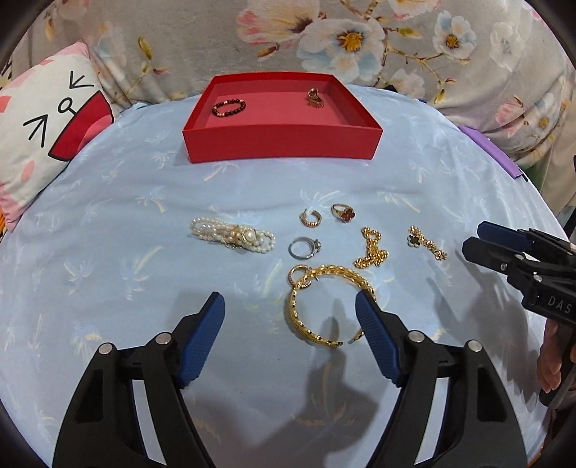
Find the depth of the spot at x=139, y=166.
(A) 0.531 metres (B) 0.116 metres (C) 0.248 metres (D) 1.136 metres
C
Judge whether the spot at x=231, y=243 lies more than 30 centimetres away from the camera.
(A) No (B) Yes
A
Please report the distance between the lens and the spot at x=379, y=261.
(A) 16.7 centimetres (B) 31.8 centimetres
A
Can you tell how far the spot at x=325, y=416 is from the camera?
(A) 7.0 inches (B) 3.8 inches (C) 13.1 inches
B
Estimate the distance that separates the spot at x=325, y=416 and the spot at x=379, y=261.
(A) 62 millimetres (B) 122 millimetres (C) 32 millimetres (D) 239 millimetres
B
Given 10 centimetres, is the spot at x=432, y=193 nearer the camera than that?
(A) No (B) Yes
A
